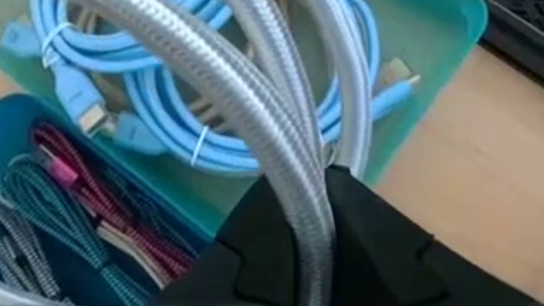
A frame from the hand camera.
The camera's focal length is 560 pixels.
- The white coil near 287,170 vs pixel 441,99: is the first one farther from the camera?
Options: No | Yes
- No
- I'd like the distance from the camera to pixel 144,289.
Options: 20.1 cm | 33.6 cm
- 33.6 cm
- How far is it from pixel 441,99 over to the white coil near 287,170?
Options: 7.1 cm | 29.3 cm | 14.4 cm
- 29.3 cm
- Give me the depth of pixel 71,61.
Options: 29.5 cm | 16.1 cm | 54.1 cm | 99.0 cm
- 29.5 cm
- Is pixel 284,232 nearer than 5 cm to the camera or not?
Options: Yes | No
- No
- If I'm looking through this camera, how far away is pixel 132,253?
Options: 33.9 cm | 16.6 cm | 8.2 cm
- 33.9 cm
